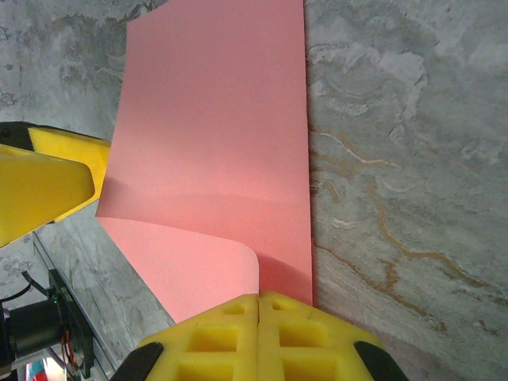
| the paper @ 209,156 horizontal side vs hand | left |
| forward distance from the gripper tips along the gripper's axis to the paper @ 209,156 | 6.3 cm |
